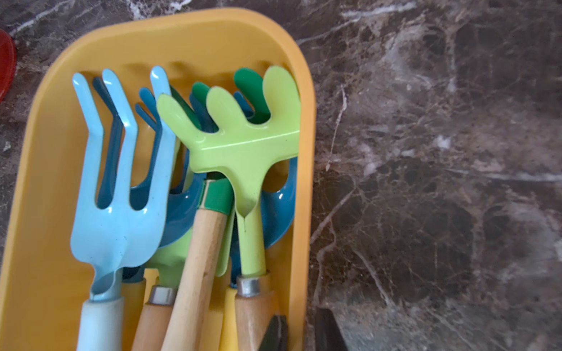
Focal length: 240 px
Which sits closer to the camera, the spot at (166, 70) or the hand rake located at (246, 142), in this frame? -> The hand rake located at (246, 142)
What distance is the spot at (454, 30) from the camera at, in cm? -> 15.0 cm
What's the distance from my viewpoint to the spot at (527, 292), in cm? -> 11.7 cm
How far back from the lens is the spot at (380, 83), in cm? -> 15.7 cm
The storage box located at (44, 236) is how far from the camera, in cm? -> 14.8 cm
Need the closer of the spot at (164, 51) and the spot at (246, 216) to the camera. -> The spot at (246, 216)
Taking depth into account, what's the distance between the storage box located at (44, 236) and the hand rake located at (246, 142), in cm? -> 13.1 cm
